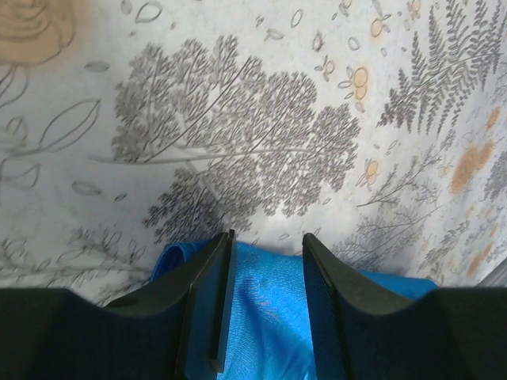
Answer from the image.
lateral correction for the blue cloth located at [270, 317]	0.002 m to the right
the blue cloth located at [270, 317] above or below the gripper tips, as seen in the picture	below
